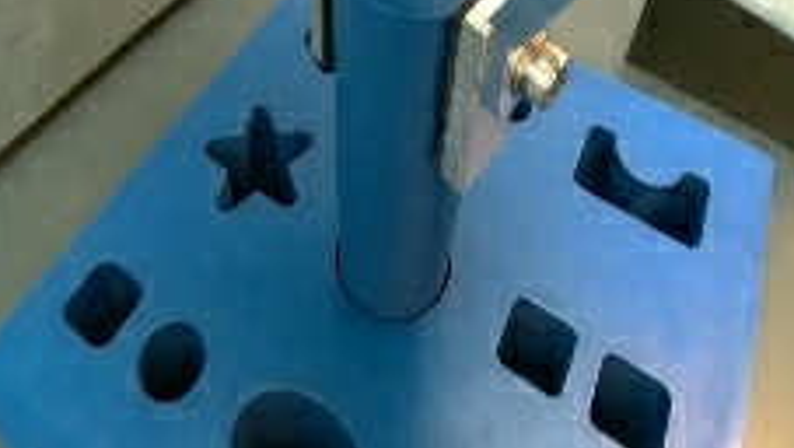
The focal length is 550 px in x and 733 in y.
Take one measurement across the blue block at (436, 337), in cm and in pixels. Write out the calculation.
True size ≈ 24.3 cm
Edge pixels: (37, 290), (745, 374)
Size in pixels = √((745 - 37)² + (374 - 290)²) = 713 px
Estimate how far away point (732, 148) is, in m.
0.22
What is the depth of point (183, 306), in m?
0.18
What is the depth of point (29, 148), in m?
0.28
